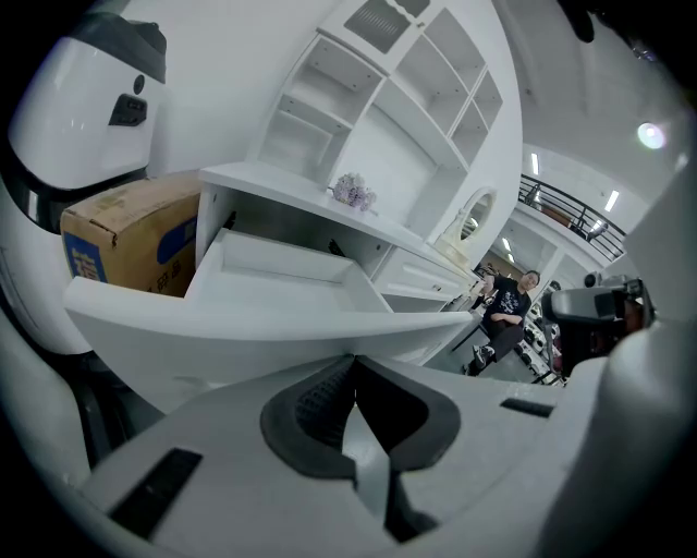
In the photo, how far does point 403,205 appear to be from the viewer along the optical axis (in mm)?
1026

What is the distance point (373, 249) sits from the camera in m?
0.438

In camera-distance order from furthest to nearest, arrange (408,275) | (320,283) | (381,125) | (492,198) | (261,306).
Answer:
(492,198) → (381,125) → (408,275) → (320,283) → (261,306)

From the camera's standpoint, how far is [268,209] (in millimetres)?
592

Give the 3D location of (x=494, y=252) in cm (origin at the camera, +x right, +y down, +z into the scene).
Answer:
(466.4, -78.6, 428.9)

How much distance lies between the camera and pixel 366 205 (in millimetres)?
552

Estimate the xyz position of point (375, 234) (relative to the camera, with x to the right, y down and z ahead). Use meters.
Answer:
(0.050, -0.086, 0.330)

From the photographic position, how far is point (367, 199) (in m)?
0.543

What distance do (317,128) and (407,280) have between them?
2.475 feet

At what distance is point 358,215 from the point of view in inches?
15.61

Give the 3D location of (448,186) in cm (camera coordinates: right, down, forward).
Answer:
(60.3, -55.7, 85.8)

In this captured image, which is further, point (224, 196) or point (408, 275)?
point (408, 275)

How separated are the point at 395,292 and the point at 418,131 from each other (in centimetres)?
83.8

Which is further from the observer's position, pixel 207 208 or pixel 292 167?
pixel 292 167

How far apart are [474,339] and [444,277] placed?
226.9cm

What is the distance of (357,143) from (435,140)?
1.314 feet

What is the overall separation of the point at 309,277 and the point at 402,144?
0.923 meters

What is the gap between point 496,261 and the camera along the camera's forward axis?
4302mm

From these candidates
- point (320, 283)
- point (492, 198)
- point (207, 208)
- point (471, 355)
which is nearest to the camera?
point (207, 208)

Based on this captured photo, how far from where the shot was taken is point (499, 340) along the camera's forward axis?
1038mm

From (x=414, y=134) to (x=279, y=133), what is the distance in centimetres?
69.5

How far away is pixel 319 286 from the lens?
1.352 feet

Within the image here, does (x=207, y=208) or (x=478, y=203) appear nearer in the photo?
(x=207, y=208)
